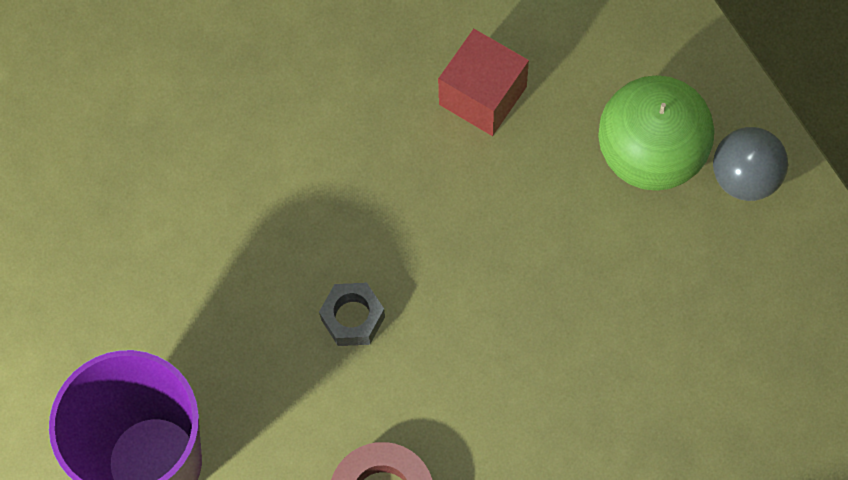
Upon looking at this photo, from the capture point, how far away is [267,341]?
1.035 meters

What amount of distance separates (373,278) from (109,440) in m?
0.176

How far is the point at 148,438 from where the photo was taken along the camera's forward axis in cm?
101.4

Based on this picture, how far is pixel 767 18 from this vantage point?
1.830 metres

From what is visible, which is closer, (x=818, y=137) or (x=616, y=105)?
(x=616, y=105)

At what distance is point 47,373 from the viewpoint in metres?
1.032

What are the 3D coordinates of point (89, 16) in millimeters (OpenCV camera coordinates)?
(-205, -137, 1106)

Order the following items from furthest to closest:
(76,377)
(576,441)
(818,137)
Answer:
(818,137) → (576,441) → (76,377)

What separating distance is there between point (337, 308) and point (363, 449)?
0.089 m

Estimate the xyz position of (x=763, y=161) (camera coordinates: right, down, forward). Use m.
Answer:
(0.192, -0.044, 1.020)

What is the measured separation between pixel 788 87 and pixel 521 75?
81.5 centimetres

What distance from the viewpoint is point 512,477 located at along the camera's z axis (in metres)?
1.006

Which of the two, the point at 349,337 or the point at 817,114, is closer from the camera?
the point at 349,337

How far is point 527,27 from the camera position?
1.097m

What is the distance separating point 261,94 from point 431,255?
14.5cm

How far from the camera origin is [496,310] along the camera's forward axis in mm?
1038

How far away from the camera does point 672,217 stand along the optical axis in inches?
41.52
